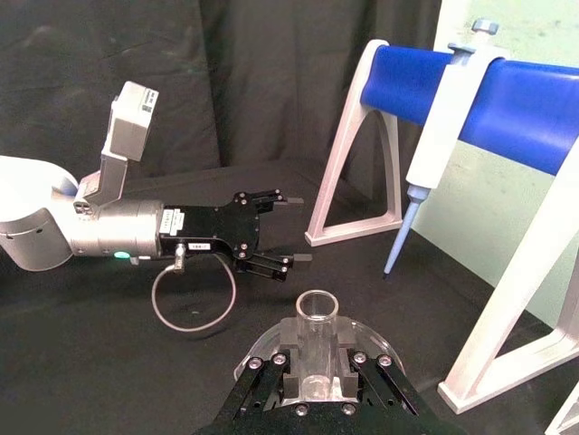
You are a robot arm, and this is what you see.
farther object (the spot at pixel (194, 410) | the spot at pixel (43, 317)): the spot at pixel (43, 317)
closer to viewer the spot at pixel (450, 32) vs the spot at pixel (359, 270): the spot at pixel (359, 270)
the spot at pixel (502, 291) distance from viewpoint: 266 mm
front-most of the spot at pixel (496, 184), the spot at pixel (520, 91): the spot at pixel (520, 91)
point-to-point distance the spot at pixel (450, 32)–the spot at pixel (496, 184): 340 mm
